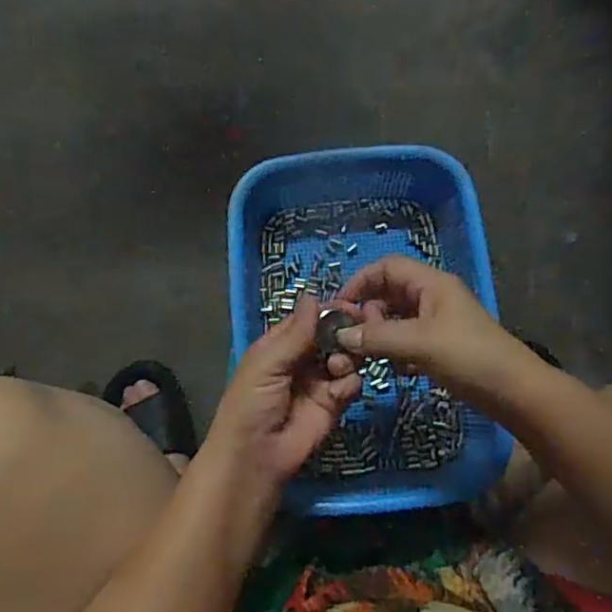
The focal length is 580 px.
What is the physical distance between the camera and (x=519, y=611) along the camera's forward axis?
1.328 ft

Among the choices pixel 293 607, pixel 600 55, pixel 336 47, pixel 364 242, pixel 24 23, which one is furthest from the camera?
pixel 336 47

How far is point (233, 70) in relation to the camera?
967 millimetres

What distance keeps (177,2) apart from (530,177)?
60.8cm

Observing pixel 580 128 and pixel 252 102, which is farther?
pixel 252 102

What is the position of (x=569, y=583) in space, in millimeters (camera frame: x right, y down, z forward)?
(187, 196, 409)

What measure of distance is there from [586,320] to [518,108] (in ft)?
1.054

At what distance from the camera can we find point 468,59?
2.882ft

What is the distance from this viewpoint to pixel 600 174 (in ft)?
2.549

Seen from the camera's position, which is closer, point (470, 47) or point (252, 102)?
point (470, 47)

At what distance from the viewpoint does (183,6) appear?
917mm

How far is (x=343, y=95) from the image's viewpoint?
0.966 meters

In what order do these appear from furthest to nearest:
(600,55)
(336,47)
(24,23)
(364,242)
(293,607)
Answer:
(336,47) > (24,23) > (600,55) > (364,242) > (293,607)

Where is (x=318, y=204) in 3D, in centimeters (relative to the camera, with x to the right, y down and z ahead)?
(1.2, -9.5, 54.3)

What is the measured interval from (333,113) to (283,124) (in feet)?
0.283

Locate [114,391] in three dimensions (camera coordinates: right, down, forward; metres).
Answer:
(-0.246, 0.109, 0.744)

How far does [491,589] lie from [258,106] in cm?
81.3

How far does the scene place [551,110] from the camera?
32.12 inches

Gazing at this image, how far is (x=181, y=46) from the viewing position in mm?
936

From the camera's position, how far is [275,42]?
37.66 inches

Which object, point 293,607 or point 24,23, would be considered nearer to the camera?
point 293,607

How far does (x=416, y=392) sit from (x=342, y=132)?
0.595 m

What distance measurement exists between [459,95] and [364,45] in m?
0.177
